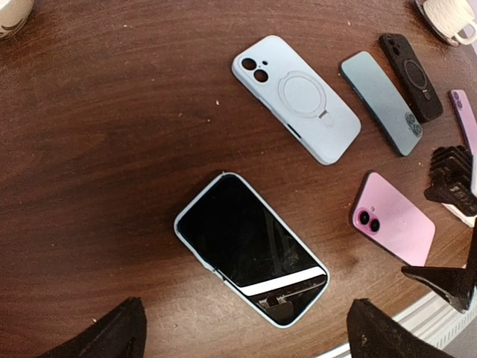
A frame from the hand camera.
Query: If I rotate the picture 90 degrees clockwise, is the gripper below or above the magenta phone seen at <384, 215>?
Result: Above
Query: If the left half of the photo were blacked out, could you still see the teal phone seen at <361, 71>?
Result: Yes
Query: To get the case seen at <426, 106> out of the picture by the longest sideways route, do I slide it left or right?
Result: Left
